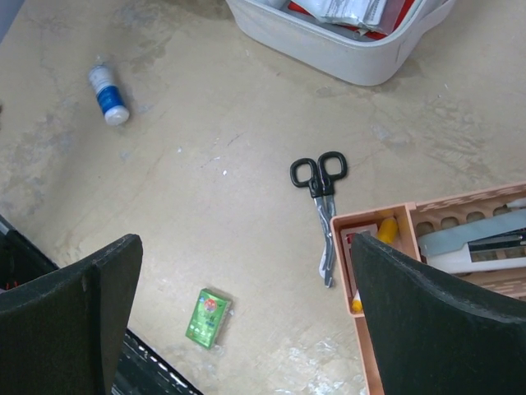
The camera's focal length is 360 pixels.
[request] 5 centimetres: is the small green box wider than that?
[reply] no
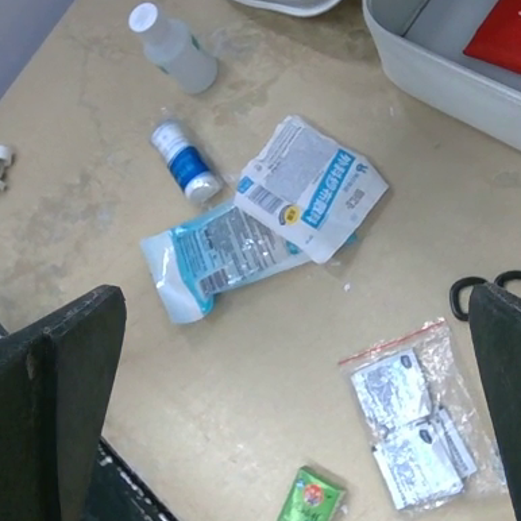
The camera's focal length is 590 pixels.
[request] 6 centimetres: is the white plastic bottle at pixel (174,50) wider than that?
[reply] no
